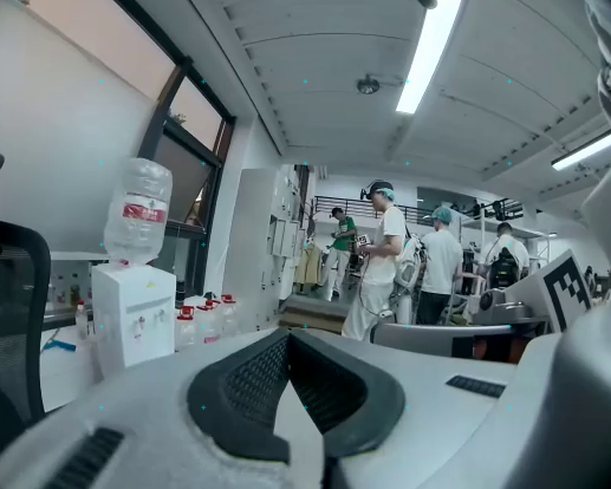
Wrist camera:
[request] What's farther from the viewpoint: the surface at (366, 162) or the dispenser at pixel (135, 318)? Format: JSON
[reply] {"answer": "surface at (366, 162)"}
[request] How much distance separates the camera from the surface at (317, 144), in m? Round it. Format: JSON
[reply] {"answer_m": 3.0}
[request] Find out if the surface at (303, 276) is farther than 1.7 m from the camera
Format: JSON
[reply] {"answer": true}
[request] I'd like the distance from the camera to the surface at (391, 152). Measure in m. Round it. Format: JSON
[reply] {"answer_m": 2.7}
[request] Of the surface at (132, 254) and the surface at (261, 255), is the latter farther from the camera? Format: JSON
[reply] {"answer": true}
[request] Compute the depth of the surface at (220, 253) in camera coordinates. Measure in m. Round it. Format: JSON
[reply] {"answer_m": 1.8}
